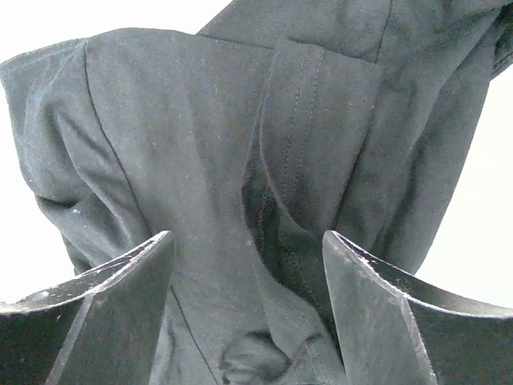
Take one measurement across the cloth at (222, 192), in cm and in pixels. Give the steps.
Actual span ~ 23.7 cm
Edges: (34, 192), (452, 192)
Span in pixels = 452 - 34 = 418 px
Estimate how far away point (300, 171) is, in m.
0.16
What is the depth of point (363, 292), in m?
0.10
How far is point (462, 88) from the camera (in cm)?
13.8
